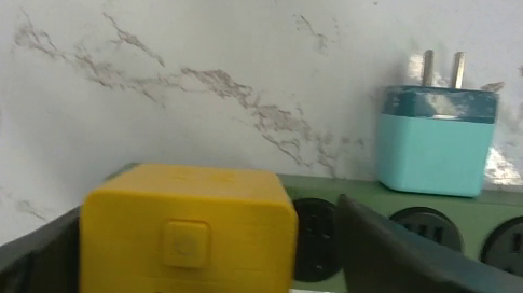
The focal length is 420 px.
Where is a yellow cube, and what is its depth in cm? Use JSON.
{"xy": [188, 247], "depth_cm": 11.1}
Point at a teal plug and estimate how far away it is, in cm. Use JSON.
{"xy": [435, 128], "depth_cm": 17.1}
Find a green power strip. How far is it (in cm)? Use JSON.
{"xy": [478, 217], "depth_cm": 17.4}
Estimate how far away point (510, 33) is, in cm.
19.1
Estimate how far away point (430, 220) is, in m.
0.174
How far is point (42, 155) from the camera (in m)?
0.212
